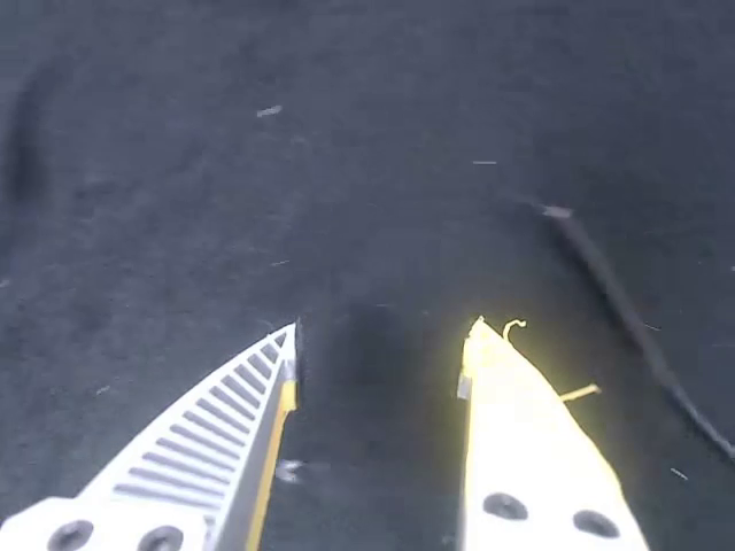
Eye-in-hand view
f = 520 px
Q1. Hey, which is nearer the camera, the spot at column 240, row 413 or the spot at column 51, row 188?
A1. the spot at column 240, row 413

Q2. How far from the camera would you say the spot at column 688, row 470 is?
A2. 6.1 inches

Q3. how far between the spot at column 351, row 476 and the spot at column 122, row 222
A3. 3.7 inches

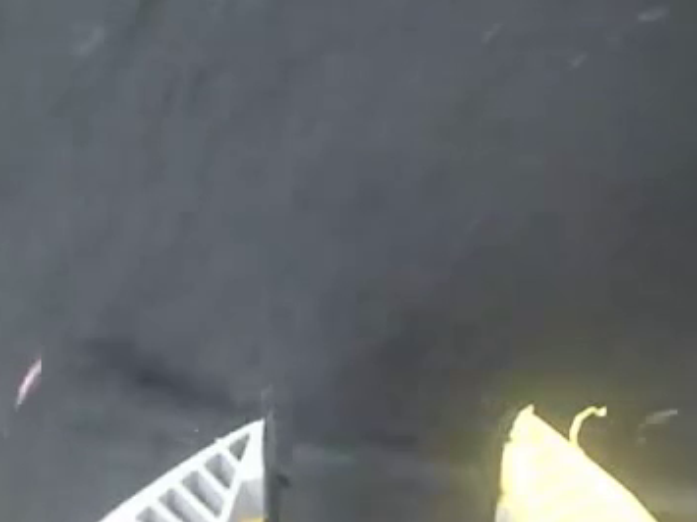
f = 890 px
Q4. How far from the camera would you say the spot at column 468, row 489 is?
A4. 6.0 inches

Q5. how far between the spot at column 556, row 418 and the spot at column 175, row 442
A5. 2.6 inches

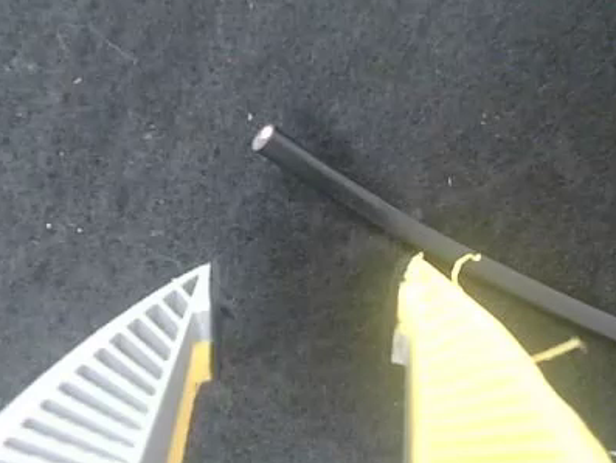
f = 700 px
Q6. How far from the camera would you say the spot at column 365, row 117 is?
A6. 5.2 inches

Q7. how far between the spot at column 159, row 317 and the spot at column 87, row 199
A7. 1.3 inches

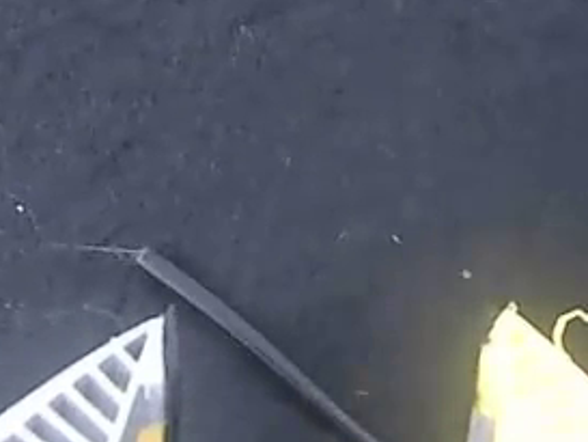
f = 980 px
Q8. How far from the camera would you say the spot at column 453, row 302 is?
A8. 7.7 inches

Q9. how far between the spot at column 533, row 52 and the spot at column 457, row 182
A9. 1.4 inches

